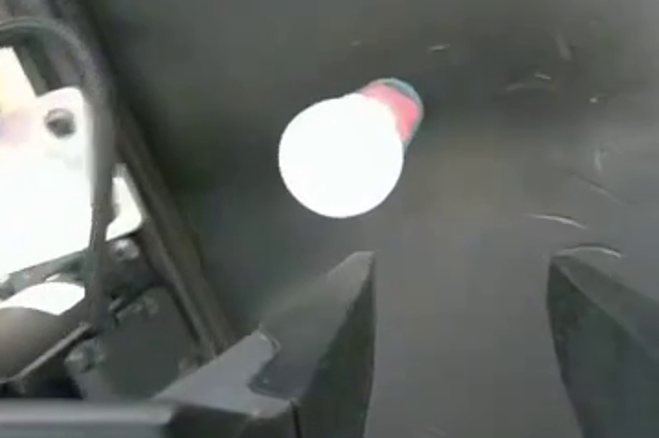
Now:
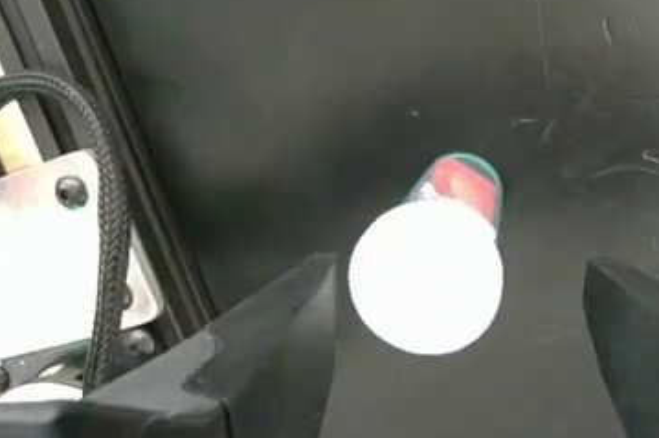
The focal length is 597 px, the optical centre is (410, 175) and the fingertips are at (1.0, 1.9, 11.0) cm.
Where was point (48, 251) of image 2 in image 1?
[42, 180]
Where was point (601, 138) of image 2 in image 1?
[500, 59]
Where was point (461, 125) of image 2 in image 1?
[387, 54]
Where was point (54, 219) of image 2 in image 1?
[46, 150]
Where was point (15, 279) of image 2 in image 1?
[16, 203]
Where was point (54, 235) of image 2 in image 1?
[46, 165]
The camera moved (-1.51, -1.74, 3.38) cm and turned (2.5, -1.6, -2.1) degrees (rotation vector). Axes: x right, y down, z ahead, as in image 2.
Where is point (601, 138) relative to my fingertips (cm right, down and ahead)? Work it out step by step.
Match in image 1: (500, 59)
Lens distortion: small
With the camera's turn undone = (500, 59) rotated by (-2.5, 1.6, 2.1) degrees = (520, 89)
Shift in x = 520 - 601 = -81 px
Pixels from centre = 520 - 410 = 110 px
Depth = (focal length * move right - pixels from centre * move ahead) / shift = (597 * (-1.51) - 110 * 3.38) / (-81) = (-901.47 - 371.8) / (-81) = -1273.27 / (-81) = 15.7 cm
Right of the camera = (x - centre x) * depth / focal length = (601 - 410) * 15.7 / 597 = 5.0 cm
Down from the camera = (y - centre y) * depth / focal length = (138 - 175) * 15.7 / 597 = -1.0 cm
Offset = (right, down, depth) - fingertips = (5.0, -1.0, 15.7) - (1.0, 1.9, 11.0) = (4.0, -2.9, 4.7) cm
Between the fingers? no
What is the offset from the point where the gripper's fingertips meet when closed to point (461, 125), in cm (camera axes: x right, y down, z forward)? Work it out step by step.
Match in image 1: (387, 54)
Lens distortion: small
With the camera's turn undone = (387, 54) rotated by (-2.5, 1.6, 2.1) degrees = (408, 81)
Shift in x = 408 - 461 = -53 px
Pixels from centre = 408 - 410 = -2 px
Depth = (focal length * move right - pixels from centre * move ahead) / shift = (597 * (-1.51) - (-2) * 3.38) / (-53) = (-901.47 - (-6.76)) / (-53) = -894.71 / (-53) = 16.9 cm
Right of the camera = (x - centre x) * depth / focal length = (461 - 410) * 16.9 / 597 = 1.4 cm
Down from the camera = (y - centre y) * depth / focal length = (125 - 175) * 16.9 / 597 = -1.4 cm
Offset = (right, down, depth) - fingertips = (1.4, -1.4, 16.9) - (1.0, 1.9, 11.0) = (0.4, -3.3, 5.9) cm
Between the fingers? no
